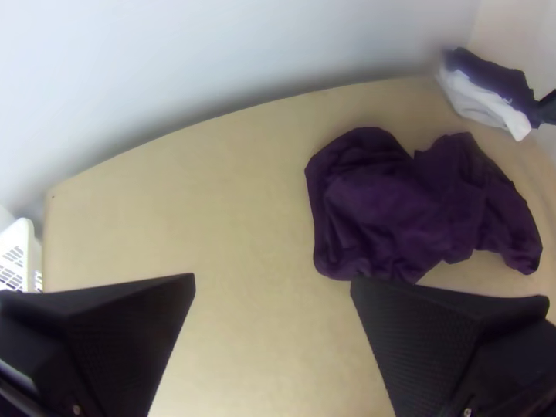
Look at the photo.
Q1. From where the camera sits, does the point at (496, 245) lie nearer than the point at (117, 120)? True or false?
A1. true

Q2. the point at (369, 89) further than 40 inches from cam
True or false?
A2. false

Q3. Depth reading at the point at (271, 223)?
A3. 14.0 inches

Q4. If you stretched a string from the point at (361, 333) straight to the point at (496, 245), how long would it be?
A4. 9.6 inches

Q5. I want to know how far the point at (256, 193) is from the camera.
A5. 15.0 inches

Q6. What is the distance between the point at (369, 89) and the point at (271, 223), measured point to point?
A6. 15.5 inches

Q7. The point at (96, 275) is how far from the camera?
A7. 12.3 inches

